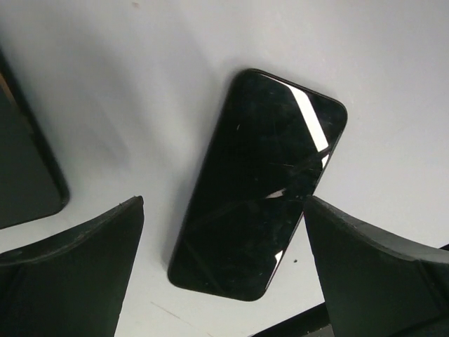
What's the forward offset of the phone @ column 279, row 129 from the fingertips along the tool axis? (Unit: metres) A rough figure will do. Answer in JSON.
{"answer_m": 0.03}
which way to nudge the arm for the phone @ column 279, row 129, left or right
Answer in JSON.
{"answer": "right"}
